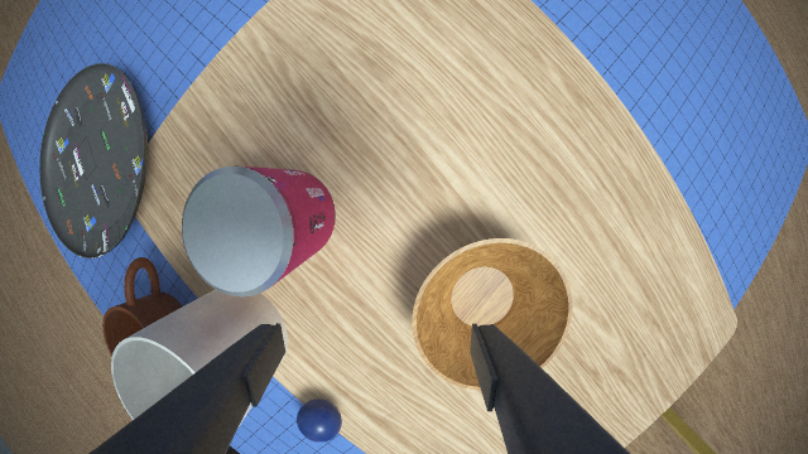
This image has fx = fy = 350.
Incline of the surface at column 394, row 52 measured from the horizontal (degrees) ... 0 deg
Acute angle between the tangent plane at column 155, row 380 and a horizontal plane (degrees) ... 89 deg
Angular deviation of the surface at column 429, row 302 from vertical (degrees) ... 29 deg
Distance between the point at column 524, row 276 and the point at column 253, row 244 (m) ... 0.20 meters
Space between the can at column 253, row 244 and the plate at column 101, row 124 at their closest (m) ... 0.12 meters
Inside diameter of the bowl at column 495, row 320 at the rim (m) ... 0.11 meters
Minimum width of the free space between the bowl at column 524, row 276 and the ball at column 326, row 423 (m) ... 0.11 meters
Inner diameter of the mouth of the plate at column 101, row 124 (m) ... 0.21 meters
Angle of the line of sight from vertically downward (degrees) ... 8 deg
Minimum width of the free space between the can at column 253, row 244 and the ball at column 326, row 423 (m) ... 0.13 meters
